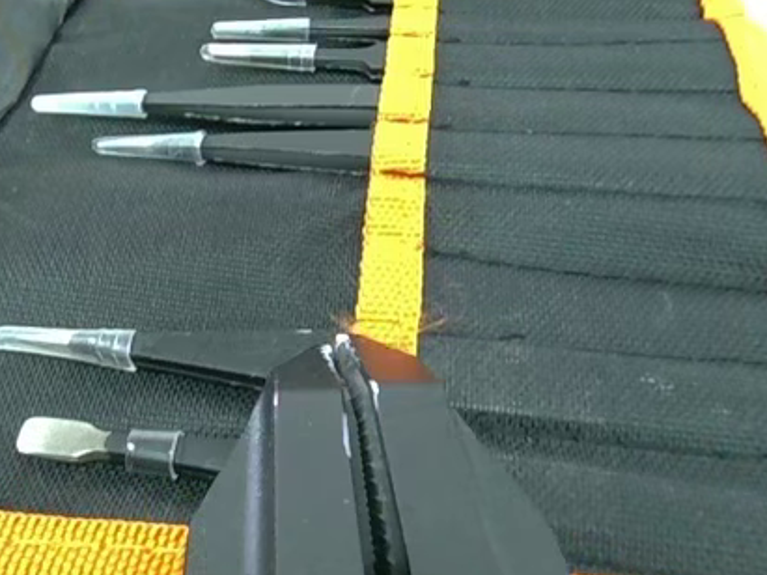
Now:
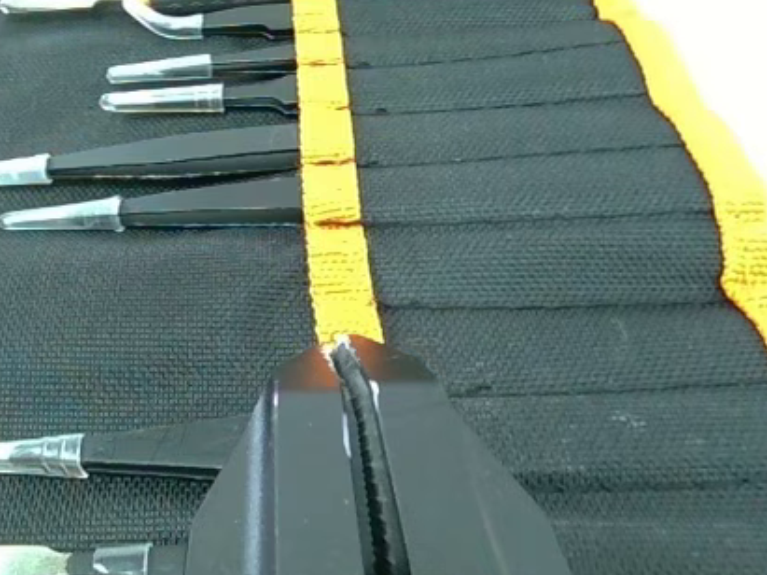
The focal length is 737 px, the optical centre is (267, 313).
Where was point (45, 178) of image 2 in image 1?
[141, 111]
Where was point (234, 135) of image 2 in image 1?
[318, 89]
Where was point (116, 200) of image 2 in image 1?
[200, 135]
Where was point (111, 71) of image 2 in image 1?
[215, 26]
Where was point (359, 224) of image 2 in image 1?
[422, 177]
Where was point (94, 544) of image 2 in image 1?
[132, 426]
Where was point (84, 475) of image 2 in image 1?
[133, 368]
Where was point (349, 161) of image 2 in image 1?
[423, 121]
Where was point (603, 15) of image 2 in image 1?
[708, 15]
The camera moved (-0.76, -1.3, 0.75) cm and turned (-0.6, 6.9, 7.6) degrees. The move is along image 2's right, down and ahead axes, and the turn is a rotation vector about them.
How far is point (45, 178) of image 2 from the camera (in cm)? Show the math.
In image 1: (141, 111)
Lens distortion: small
With the camera's turn undone = (141, 111) rotated by (0.6, -6.9, -7.6) degrees = (20, 121)
Parallax in y = 121 − 178 = -57 px
Pixels from centre = 121 − 313 = -192 px
Depth = (focal length × move down − pixels from centre × move ahead) ÷ parallax = (737 × (-1.3) − (-192) × 0.75) ÷ (-57) = (-958.1 − (-144)) ÷ (-57) = -814.1 ÷ (-57) = 14.3 cm
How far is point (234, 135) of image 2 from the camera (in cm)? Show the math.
In image 1: (318, 89)
Lens distortion: small
With the camera's turn undone = (318, 89) rotated by (0.6, -6.9, -7.6) degrees = (199, 81)
Parallax in y = 81 − 135 = -54 px
Pixels from centre = 81 − 313 = -232 px
Depth = (focal length × move down − pixels from centre × move ahead) ÷ parallax = (737 × (-1.3) − (-232) × 0.75) ÷ (-54) = (-958.1 − (-174)) ÷ (-54) = -784.1 ÷ (-54) = 14.5 cm
